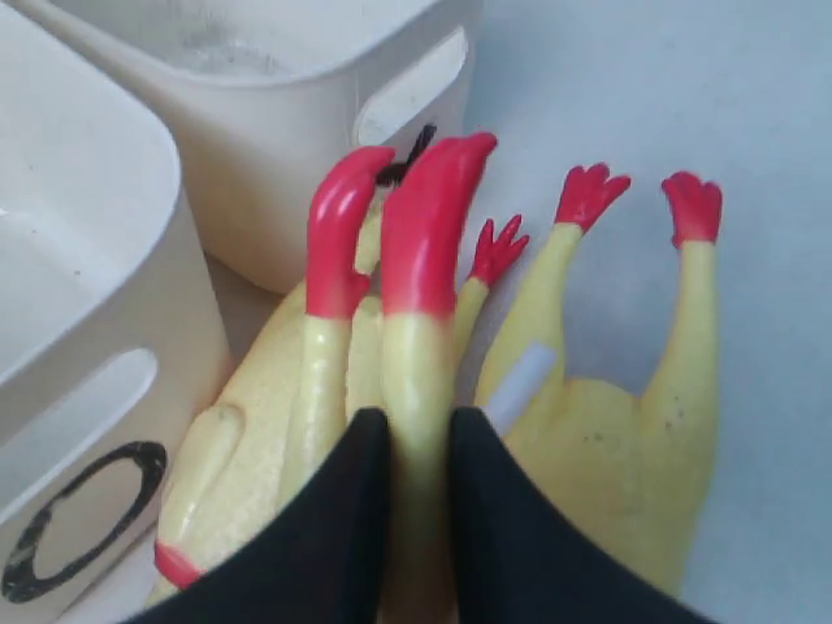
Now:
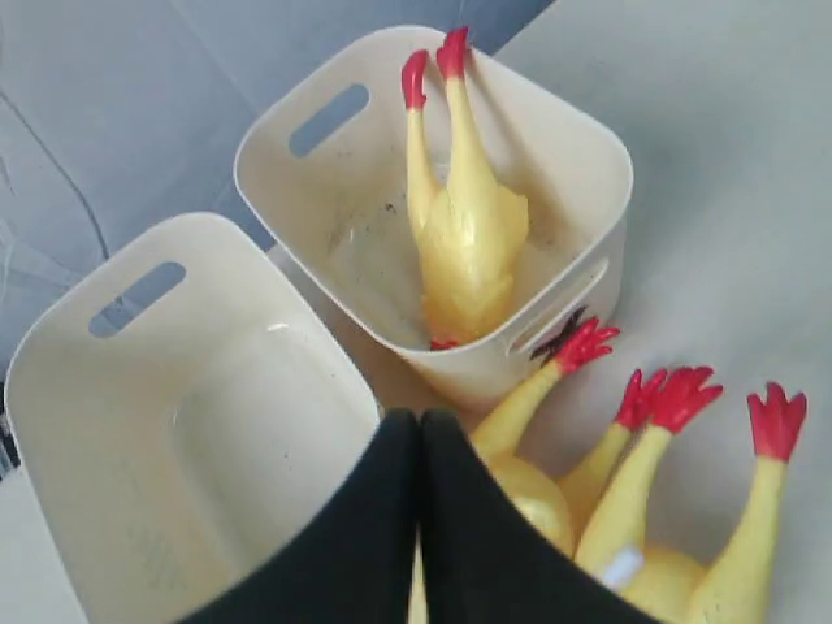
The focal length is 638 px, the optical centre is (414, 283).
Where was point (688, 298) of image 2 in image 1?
[520, 175]
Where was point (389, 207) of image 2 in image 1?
hidden
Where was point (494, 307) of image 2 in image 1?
hidden
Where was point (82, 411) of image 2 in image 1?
out of view
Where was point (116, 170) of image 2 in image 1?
out of view
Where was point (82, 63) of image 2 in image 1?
out of view
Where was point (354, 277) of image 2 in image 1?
hidden
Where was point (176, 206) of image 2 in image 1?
out of view
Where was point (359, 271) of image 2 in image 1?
hidden
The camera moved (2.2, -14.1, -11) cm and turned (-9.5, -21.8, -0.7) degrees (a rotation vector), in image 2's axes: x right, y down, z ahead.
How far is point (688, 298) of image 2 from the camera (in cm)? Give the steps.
Same point in image 1: (520, 175)
Lens distortion: small
With the camera's turn undone = (520, 175) rotated by (9.5, 21.8, 0.7) degrees = (817, 37)
Disparity in y = 37 − 298 = -261 px
Pixels from centre = 37 − 283 = -246 px
Depth = (focal length × move down − pixels from centre × move ahead) / disparity = (638 × (-14.1) − (-246) × (-11)) / (-261) = (-8995.8 − 2706) / (-261) = -11701.8 / (-261) = 44.8 cm
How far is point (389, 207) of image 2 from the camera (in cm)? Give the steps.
Same point in image 1: hidden, so can't triangulate
Depth by eye ≈ 54.6 cm
